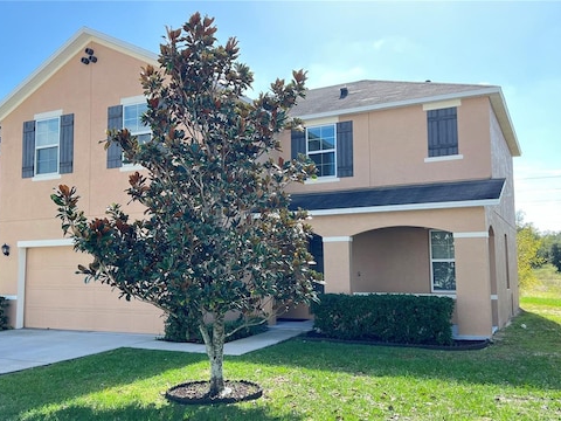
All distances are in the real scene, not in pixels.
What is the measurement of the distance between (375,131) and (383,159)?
84cm

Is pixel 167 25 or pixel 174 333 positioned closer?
pixel 167 25

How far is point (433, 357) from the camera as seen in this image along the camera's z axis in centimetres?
980

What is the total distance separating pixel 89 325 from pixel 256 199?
943cm

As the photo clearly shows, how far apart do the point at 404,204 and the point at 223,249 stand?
255 inches

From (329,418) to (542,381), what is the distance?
12.6ft

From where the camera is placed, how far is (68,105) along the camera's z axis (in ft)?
49.3

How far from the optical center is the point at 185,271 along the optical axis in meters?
6.49

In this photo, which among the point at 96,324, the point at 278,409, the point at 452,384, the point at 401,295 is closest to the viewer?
the point at 278,409

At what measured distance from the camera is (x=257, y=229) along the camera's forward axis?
23.2 feet

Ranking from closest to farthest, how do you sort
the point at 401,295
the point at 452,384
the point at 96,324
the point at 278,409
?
the point at 278,409, the point at 452,384, the point at 401,295, the point at 96,324

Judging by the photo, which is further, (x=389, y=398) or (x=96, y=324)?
(x=96, y=324)

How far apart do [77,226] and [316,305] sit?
6988mm

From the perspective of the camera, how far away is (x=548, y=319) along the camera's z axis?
51.5 ft

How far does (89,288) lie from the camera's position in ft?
47.0

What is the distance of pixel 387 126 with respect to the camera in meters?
14.2

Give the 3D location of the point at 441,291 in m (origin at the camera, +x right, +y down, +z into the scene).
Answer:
(4.35, 2.20, 14.08)

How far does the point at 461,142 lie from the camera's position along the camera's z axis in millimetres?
13299

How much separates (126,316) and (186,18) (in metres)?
8.98

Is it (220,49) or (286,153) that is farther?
(286,153)

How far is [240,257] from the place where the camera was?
6765 millimetres

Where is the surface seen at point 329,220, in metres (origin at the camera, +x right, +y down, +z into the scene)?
(1.23, 0.25, 13.08)

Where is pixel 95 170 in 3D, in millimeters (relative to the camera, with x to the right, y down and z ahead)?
(-5179, -1127, 14235)
